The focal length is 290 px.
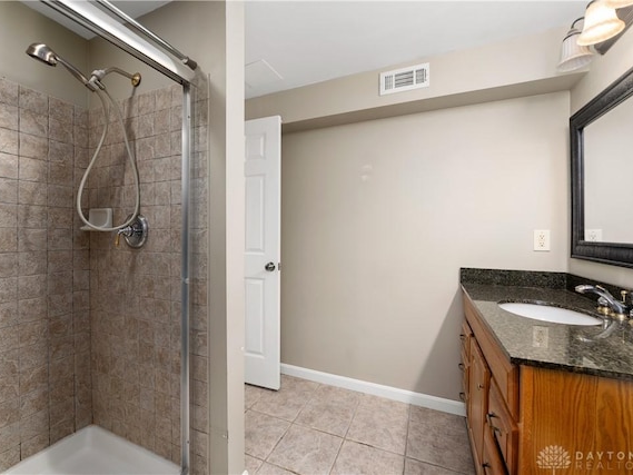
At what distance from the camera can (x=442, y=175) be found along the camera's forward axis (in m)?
2.02

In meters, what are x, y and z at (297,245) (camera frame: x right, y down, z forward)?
(-0.17, 0.07, 2.47)

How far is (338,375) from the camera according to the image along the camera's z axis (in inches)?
91.5

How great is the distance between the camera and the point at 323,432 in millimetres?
1760

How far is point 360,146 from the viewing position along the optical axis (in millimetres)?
2241

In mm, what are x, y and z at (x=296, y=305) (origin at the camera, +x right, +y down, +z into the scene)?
(-180, 584, 2477)

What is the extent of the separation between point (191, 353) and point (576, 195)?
7.22ft

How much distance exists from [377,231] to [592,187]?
3.89 feet

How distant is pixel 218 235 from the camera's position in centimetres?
127

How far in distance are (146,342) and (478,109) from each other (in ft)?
7.99

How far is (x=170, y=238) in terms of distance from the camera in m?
1.36

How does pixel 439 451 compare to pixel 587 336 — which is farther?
pixel 439 451

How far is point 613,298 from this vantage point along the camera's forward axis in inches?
50.1

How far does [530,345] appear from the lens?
0.86m

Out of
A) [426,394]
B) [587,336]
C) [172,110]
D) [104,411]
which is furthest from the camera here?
[426,394]

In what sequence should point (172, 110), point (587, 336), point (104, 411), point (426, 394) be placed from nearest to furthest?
point (587, 336) → point (172, 110) → point (104, 411) → point (426, 394)

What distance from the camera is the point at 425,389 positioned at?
2.07m

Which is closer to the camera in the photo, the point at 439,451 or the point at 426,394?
the point at 439,451

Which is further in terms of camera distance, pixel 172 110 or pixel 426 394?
pixel 426 394

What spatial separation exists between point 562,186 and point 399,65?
1254 millimetres

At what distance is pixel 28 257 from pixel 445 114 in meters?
2.59

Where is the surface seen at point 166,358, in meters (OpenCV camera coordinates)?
(-0.74, 0.60, 1.39)

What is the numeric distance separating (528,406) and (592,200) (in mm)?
1332
